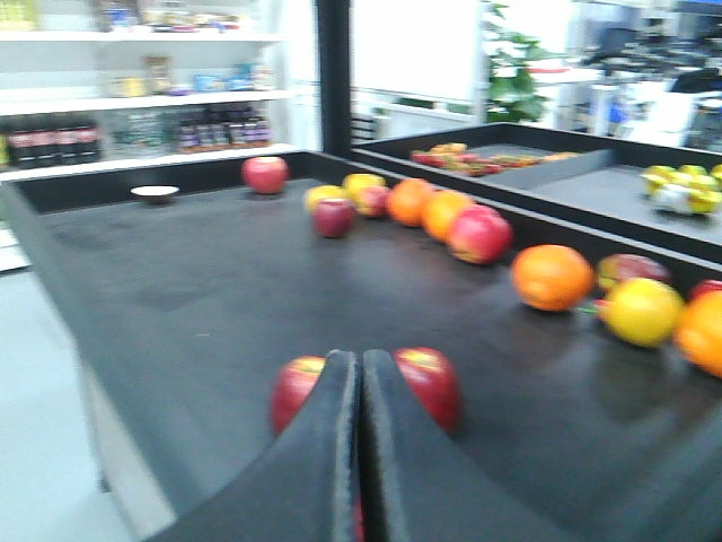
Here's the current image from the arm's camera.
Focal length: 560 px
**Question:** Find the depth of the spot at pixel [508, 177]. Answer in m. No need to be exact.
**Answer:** 1.4 metres.

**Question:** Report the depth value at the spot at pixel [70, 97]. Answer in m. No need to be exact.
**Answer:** 2.8 metres.

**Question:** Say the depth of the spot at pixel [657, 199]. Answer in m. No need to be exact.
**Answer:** 1.2 metres.

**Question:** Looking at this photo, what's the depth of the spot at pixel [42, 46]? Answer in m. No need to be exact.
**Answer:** 2.7 metres.

